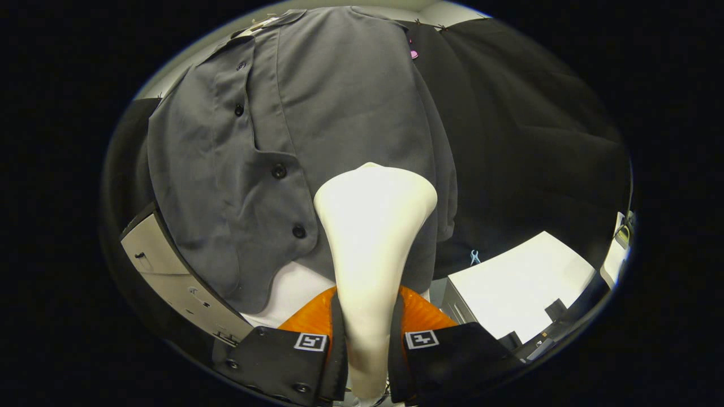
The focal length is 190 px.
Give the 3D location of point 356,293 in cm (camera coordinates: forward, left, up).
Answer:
(10.2, 0.6, -5.7)

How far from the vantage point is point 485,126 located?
74.2 cm

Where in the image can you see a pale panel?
[169, 277]

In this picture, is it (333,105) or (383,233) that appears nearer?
(383,233)

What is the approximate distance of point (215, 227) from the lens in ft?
0.672

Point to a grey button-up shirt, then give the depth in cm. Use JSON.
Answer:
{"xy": [317, 130], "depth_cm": 18.0}

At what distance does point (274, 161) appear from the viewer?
0.175 m

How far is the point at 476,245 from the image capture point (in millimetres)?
1055

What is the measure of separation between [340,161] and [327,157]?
16 mm

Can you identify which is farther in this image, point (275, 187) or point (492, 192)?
point (492, 192)

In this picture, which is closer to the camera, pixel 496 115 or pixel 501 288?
pixel 501 288

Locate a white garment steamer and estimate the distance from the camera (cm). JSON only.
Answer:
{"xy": [370, 237], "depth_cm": 11.6}

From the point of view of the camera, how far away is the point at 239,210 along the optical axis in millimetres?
193

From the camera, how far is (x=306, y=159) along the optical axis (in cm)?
18.6

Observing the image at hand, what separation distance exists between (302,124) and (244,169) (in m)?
0.089

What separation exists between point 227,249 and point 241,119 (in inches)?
7.97

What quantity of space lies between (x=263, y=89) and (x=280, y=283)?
28.9cm

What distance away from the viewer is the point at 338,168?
19.3 cm

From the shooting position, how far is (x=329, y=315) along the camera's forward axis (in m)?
0.090

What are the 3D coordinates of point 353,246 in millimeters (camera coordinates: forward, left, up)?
(116, 8, -26)

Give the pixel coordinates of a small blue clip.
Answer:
(474, 257)
